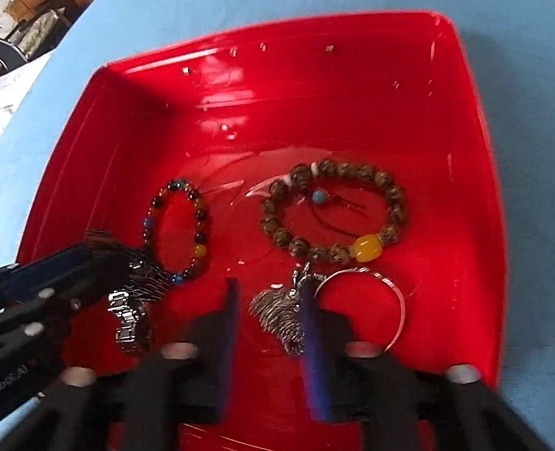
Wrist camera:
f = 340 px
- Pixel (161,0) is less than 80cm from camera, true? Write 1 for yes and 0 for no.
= 1
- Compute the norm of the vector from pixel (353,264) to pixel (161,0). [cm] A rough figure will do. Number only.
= 42
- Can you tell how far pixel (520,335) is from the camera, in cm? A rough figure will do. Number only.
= 13
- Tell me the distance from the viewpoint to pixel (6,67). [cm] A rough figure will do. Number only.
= 156
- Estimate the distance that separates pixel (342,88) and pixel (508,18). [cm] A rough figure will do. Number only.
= 18
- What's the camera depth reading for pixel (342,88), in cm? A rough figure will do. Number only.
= 20
